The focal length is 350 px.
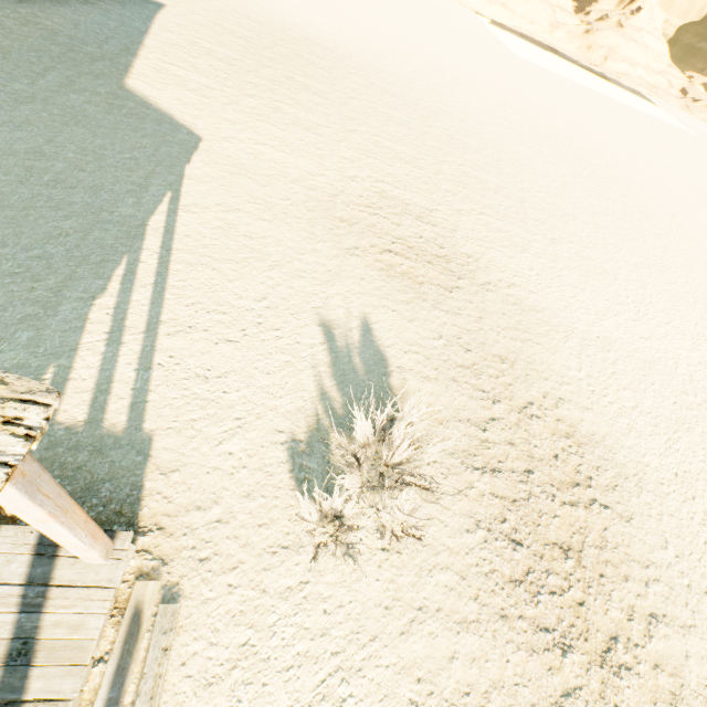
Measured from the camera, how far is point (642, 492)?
6.60 m

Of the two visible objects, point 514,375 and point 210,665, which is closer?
point 210,665

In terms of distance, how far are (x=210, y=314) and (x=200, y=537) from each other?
11.6 ft

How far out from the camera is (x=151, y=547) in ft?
12.9

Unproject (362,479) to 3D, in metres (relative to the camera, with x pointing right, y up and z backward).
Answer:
(0.13, -1.74, -4.87)

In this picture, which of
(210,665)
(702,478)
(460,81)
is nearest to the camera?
(210,665)

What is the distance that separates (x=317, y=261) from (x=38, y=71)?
9174mm

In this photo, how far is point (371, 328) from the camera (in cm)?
709

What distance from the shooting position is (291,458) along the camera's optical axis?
501 cm

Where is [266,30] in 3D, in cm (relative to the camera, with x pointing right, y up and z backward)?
(-437, 1630, -1783)

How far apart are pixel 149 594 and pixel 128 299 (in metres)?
4.30

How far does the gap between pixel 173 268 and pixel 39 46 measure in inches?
380

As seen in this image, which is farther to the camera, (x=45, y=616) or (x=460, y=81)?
(x=460, y=81)

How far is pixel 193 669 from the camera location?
11.4 feet

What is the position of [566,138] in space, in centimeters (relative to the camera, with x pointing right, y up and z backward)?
(1408, 1423, -2341)

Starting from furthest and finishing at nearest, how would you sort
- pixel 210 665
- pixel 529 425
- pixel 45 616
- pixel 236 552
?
pixel 529 425
pixel 236 552
pixel 210 665
pixel 45 616

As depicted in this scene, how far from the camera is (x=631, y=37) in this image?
249ft

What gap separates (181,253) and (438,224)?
23.8 ft

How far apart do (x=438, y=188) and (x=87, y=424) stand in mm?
12010

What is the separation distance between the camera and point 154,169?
812 cm

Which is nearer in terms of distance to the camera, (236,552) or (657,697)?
(236,552)

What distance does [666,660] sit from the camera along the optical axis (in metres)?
4.87

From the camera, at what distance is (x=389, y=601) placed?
4.31 metres
